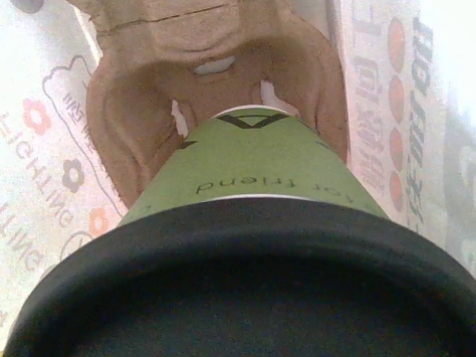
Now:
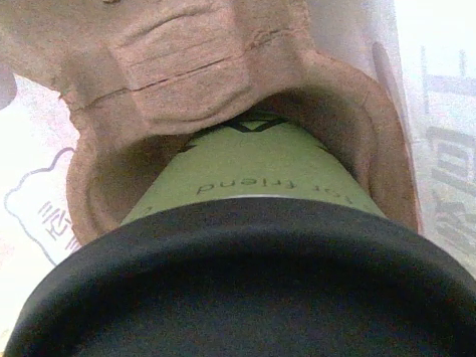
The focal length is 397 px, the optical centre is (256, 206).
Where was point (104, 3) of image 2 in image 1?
out of view
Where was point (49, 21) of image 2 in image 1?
out of view
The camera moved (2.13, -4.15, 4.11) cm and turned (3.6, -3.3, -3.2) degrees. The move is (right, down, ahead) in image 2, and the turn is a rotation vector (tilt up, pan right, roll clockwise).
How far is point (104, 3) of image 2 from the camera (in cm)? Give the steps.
Same point in image 1: out of view, so can't triangulate
Depth by eye: about 12.0 cm
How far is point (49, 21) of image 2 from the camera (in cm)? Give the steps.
Same point in image 1: out of view, so can't triangulate
Depth by eye: about 11.3 cm
